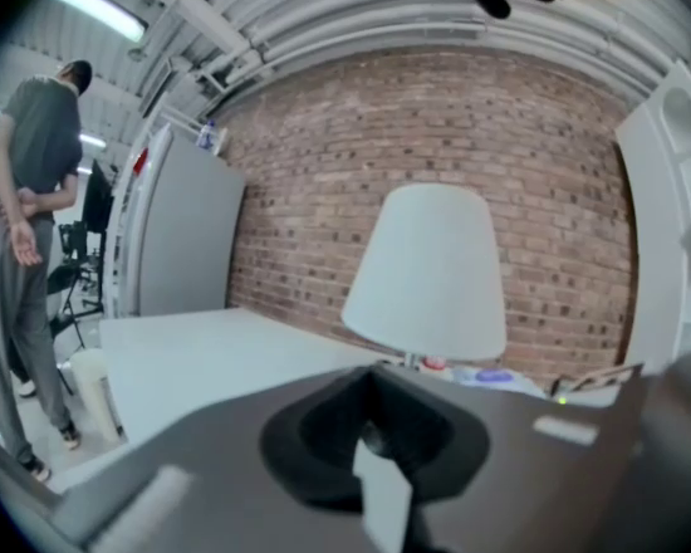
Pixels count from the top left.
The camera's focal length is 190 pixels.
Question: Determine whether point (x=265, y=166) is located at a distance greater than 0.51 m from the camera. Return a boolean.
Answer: true

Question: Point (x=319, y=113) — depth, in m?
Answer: 0.911

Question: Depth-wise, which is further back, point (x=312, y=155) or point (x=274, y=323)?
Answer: point (x=312, y=155)

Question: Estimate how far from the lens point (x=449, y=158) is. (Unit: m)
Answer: 0.636

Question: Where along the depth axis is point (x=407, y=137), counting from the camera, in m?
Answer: 0.706

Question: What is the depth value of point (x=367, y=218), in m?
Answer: 0.775

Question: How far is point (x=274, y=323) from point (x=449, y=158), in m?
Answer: 0.992

